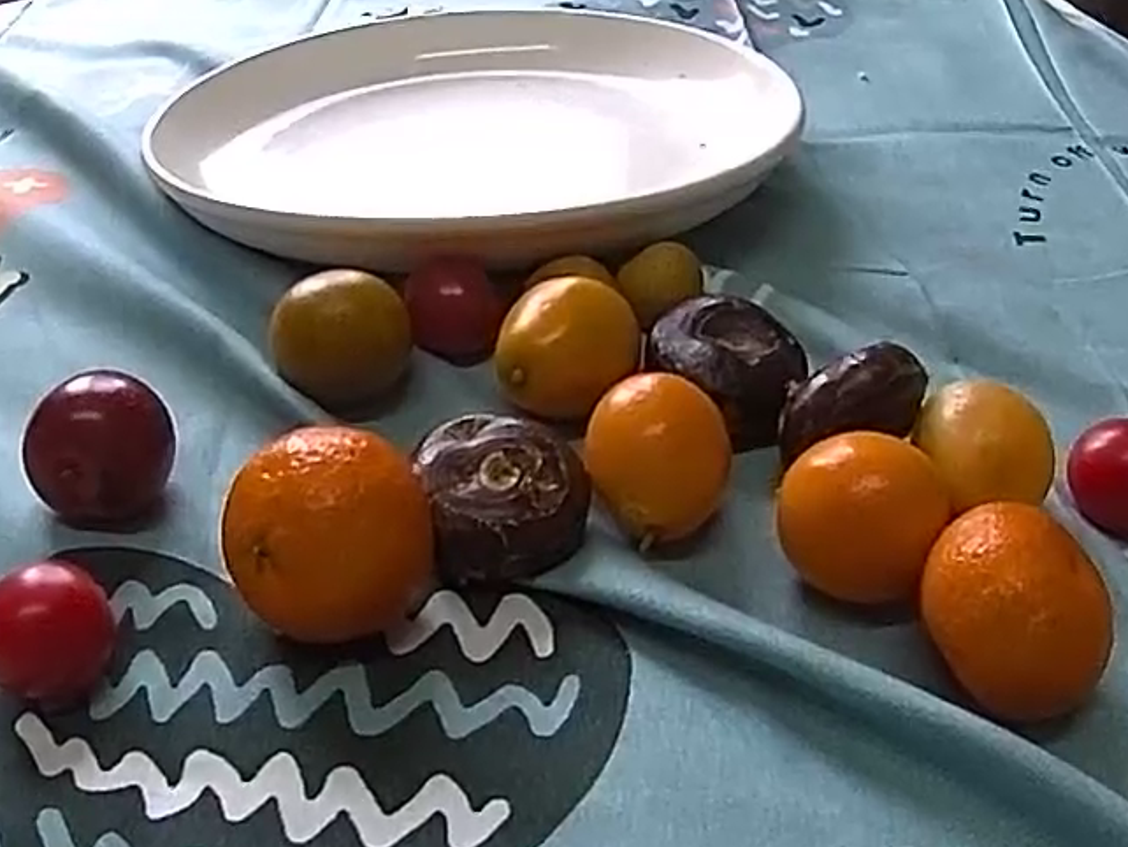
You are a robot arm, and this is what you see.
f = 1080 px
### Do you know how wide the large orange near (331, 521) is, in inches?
1.7 inches

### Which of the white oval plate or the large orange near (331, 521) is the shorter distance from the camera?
the large orange

